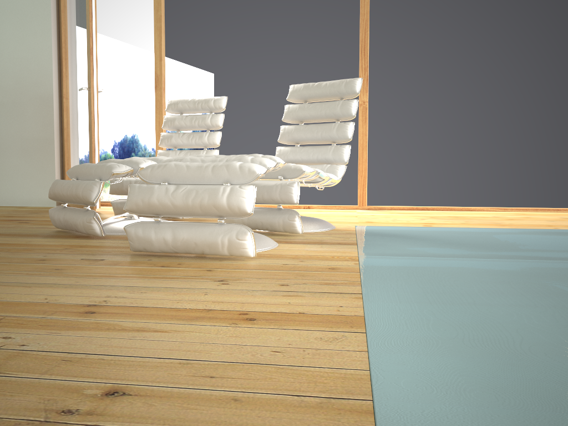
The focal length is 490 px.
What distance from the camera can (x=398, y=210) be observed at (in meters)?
4.33

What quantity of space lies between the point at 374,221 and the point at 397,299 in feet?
6.88

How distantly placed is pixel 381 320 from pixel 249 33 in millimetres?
3749

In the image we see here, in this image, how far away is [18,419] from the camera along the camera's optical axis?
0.72 m

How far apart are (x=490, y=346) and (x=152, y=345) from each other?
2.30 ft

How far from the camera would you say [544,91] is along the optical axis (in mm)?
4150

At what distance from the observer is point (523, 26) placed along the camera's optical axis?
13.6 ft

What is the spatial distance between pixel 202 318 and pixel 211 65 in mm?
3659

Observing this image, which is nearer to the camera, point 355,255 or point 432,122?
point 355,255

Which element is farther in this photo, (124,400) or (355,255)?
(355,255)

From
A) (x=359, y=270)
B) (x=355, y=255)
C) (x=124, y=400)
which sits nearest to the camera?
(x=124, y=400)

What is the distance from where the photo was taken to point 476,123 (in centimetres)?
424

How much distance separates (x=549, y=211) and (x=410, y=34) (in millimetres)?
1927

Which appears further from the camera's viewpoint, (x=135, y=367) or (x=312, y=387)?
(x=135, y=367)

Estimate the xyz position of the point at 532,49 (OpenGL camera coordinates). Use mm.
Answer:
(2092, 1257, -4144)

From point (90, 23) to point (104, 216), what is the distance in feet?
5.07

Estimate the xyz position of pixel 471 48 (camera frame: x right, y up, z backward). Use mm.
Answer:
(1606, 1280, -4205)

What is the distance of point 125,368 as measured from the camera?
2.97 ft

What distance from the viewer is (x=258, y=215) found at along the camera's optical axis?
9.01ft

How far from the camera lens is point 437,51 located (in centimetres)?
424

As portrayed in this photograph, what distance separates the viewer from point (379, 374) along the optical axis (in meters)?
0.88

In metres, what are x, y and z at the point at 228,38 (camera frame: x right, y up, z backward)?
(-0.50, 1.45, -4.47)

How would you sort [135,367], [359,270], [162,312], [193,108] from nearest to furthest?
[135,367] < [162,312] < [359,270] < [193,108]
